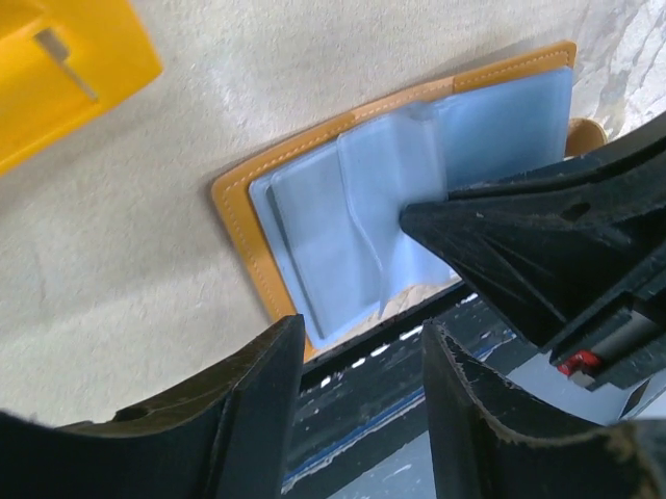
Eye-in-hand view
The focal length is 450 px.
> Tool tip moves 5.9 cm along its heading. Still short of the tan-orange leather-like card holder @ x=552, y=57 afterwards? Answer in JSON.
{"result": true}
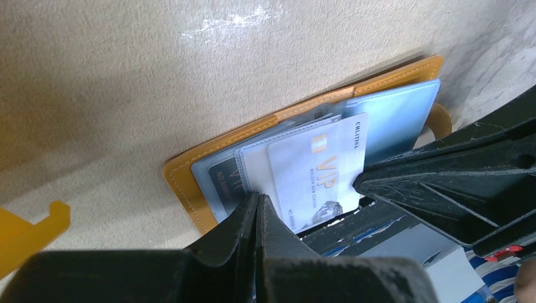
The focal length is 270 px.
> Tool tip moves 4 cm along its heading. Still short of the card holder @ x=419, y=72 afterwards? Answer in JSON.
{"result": true}
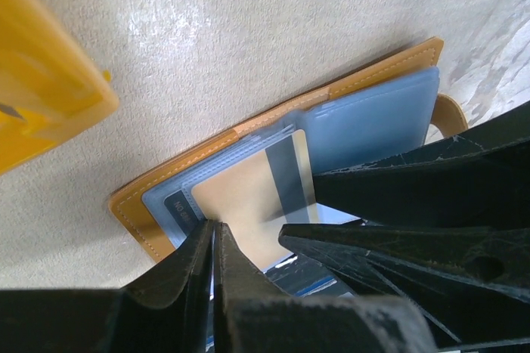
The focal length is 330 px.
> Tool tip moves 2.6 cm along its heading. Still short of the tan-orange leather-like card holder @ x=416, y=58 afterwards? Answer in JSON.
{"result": true}
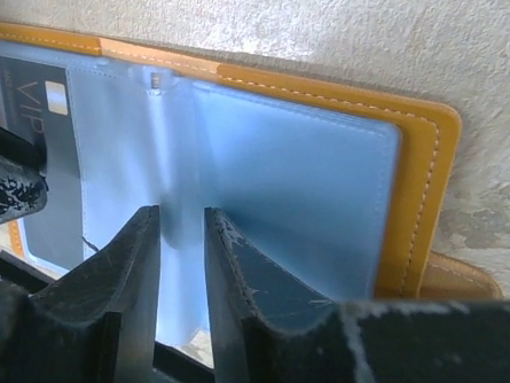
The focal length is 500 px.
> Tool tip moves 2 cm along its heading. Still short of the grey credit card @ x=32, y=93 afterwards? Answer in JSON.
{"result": true}
